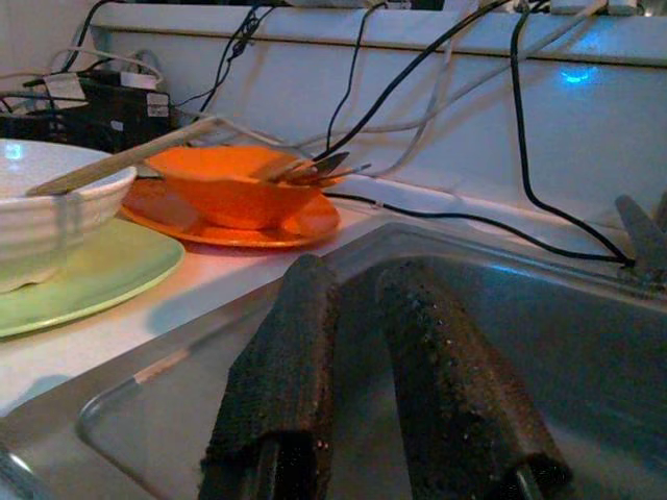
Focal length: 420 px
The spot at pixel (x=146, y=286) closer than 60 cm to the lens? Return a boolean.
True
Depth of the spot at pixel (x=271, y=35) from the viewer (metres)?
Roughly 0.564 m from the viewpoint.
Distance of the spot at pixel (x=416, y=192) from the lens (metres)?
0.527 m or so.
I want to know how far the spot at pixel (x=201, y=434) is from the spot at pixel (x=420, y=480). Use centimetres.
Somewhere around 12.6 cm.
